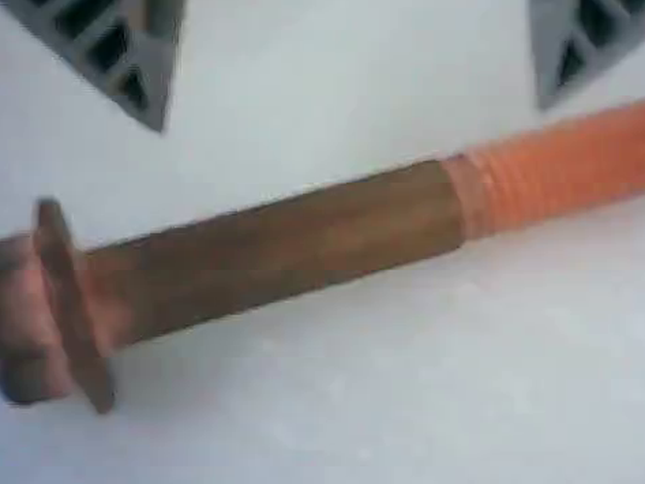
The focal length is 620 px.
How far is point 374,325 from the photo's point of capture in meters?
0.175

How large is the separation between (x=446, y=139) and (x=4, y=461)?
15.5 centimetres

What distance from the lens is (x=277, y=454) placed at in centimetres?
19.3

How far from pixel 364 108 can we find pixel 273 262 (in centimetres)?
4.5

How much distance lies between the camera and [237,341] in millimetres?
172

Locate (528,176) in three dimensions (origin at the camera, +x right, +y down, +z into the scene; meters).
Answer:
(0.044, -0.014, 0.133)

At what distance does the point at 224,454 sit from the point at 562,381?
0.105 metres

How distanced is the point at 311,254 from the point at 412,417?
3.50 inches

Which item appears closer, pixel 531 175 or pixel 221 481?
pixel 531 175

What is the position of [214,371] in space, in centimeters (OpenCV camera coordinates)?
(-3.0, 3.6, 17.6)

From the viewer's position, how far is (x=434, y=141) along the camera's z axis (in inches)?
5.94

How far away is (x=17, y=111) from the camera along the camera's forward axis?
0.446 feet

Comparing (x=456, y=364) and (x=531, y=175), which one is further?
(x=456, y=364)

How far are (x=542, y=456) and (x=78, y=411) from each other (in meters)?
0.144

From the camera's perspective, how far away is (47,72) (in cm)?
13.3

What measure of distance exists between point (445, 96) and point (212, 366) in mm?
96

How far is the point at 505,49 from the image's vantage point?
142 millimetres

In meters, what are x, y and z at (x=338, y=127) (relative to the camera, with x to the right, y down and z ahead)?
(0.004, -0.027, 0.146)

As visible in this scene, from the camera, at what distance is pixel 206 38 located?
0.438ft

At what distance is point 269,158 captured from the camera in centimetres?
14.8
